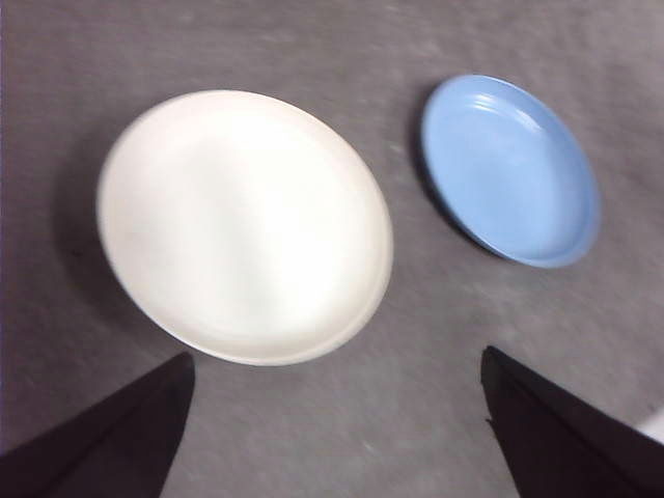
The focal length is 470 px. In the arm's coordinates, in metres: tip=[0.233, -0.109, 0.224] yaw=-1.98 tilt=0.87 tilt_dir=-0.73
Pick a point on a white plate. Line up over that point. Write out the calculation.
White plate: pixel (244, 222)
Going straight down, the gripper lands at: (227, 432)
Offset right in the image ≈ -0.005 m (measured in the arm's xy plane; from this camera angle, the point appears right of the landing spot)
Offset up in the image ≈ 0.142 m
Image right, in the arm's axes = (cos(yaw), sin(yaw)) = (cos(-1.98), sin(-1.98)) = (-0.398, -0.917)
Image up, in the arm's axes = (-sin(yaw), cos(yaw)) = (0.917, -0.398)
Move = offset right × image right + offset up × image up = -0.005 × (-0.398, -0.917) + 0.142 × (0.917, -0.398) = (0.132, -0.052) m
Goal = tip + move = (0.233, -0.109) + (0.132, -0.052) = (0.365, -0.161) m
Distance to move = √(0.132² + (-0.052)²) = 0.142 m
Lined up before the move (within 0.02 m)? 0.142 ≥ 0.02, so no
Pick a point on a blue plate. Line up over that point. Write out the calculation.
Blue plate: pixel (508, 169)
Going straight down, the gripper lands at: (227, 432)
Offset right in the image ≈ 0.256 m
Offset up in the image ≈ 0.258 m
Image right, in the arm's axes = (cos(yaw), sin(yaw)) = (cos(-1.98), sin(-1.98)) = (-0.398, -0.917)
Image up, in the arm's axes = (-sin(yaw), cos(yaw)) = (0.917, -0.398)
Move = offset right × image right + offset up × image up = 0.256 × (-0.398, -0.917) + 0.258 × (0.917, -0.398) = (0.135, -0.337) m
Goal = tip + move = (0.233, -0.109) + (0.135, -0.337) = (0.368, -0.446) m
Distance to move = √(0.135² + (-0.337)²) = 0.363 m
Lined up before the move (within 0.02 m)? 0.363 ≥ 0.02, so no
